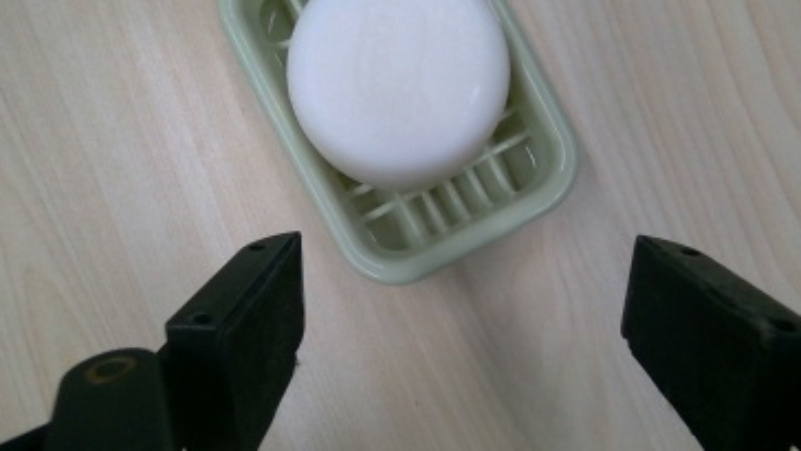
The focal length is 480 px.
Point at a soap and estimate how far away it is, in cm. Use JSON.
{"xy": [397, 69], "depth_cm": 13.1}
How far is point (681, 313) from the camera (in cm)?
8.1
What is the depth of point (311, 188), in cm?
15.2
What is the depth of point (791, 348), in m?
0.063
